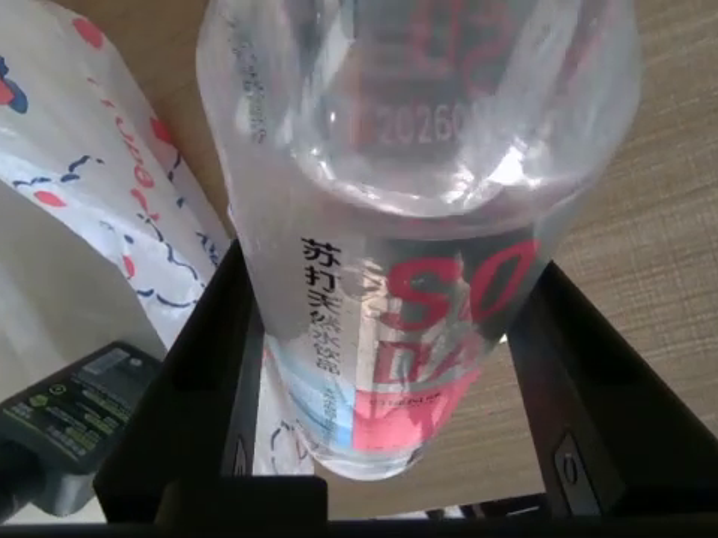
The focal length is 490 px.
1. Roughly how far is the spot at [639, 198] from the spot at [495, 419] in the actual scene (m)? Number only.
0.133
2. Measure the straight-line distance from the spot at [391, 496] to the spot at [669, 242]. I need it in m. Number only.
0.205
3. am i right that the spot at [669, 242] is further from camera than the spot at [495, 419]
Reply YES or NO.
NO.
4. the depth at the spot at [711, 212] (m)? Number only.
0.223
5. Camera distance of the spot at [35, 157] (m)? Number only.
0.155
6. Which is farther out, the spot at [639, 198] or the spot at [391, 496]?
spot at [391, 496]
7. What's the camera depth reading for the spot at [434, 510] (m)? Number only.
0.290
